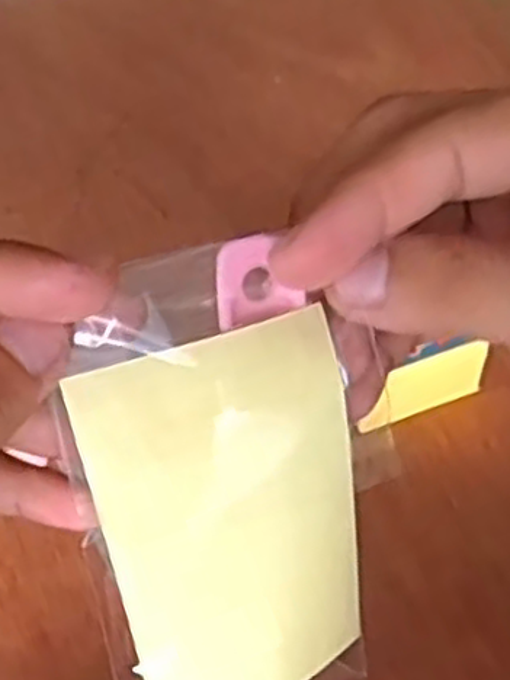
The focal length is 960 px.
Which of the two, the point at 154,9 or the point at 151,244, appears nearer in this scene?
the point at 151,244

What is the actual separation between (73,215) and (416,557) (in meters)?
0.261

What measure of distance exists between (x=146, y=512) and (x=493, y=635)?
0.673ft

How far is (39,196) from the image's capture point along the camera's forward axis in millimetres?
524

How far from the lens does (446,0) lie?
2.220 feet

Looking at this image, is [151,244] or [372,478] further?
[151,244]

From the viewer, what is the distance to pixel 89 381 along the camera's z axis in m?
0.193

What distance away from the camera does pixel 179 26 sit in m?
0.646

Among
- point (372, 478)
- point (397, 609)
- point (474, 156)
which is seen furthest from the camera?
point (372, 478)

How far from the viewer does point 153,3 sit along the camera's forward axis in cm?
66.5

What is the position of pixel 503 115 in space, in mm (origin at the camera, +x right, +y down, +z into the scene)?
(49, -44, 197)

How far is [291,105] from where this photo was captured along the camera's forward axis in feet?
1.940

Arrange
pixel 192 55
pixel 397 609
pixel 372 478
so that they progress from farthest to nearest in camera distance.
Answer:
pixel 192 55
pixel 372 478
pixel 397 609

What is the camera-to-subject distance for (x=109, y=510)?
195mm

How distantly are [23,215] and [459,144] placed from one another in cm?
36.1

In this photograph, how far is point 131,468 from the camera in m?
0.197

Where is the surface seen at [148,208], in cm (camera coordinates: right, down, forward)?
(-5.8, -7.0, 52.1)

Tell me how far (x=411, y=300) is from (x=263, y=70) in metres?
0.445

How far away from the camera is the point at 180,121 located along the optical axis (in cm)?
57.4

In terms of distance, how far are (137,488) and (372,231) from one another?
0.071m

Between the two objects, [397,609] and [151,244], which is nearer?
[397,609]

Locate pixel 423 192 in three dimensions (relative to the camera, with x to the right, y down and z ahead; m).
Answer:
(0.033, -0.029, 0.195)

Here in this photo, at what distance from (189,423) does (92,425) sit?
2.1 cm
